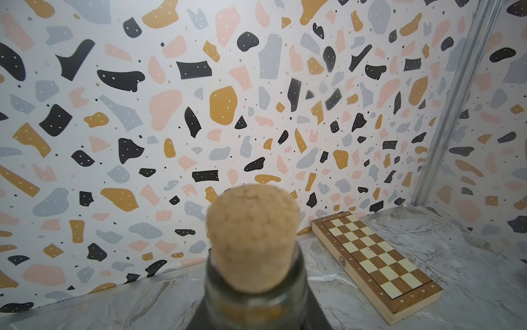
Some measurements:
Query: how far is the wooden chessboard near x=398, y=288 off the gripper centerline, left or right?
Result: right by 255 mm
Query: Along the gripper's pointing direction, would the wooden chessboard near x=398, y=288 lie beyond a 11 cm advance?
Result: yes
